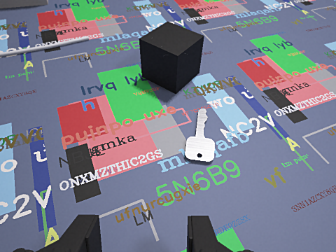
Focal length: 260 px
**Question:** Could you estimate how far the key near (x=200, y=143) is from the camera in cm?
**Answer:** 19.7

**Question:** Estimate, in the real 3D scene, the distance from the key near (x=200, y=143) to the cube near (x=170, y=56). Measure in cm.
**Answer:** 7.6

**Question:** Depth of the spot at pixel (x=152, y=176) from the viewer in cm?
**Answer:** 18.1

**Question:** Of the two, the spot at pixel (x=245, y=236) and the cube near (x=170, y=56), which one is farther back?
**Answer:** cube near (x=170, y=56)

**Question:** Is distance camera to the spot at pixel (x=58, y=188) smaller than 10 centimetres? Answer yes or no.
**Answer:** No.

